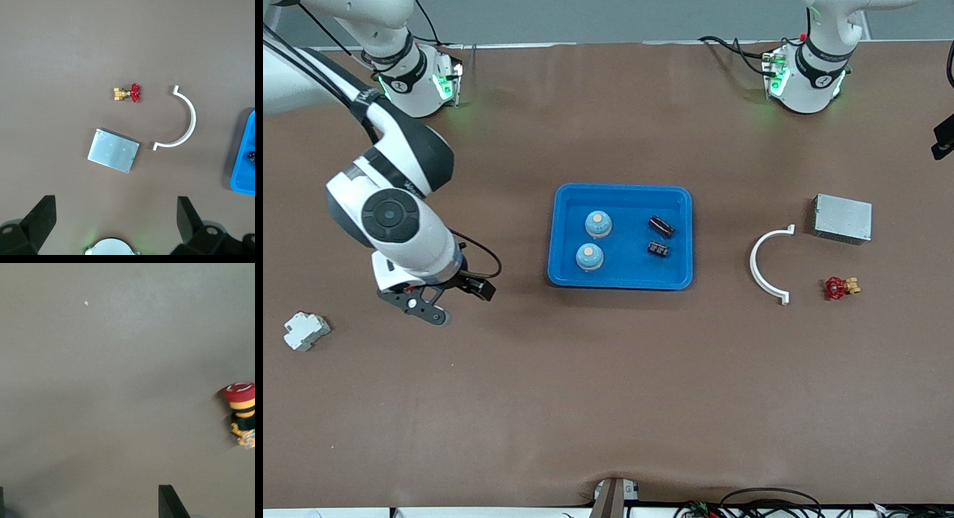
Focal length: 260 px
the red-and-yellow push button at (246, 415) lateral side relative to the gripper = right
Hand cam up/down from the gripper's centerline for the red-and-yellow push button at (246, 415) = up
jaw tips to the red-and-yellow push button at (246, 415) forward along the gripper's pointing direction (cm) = 16
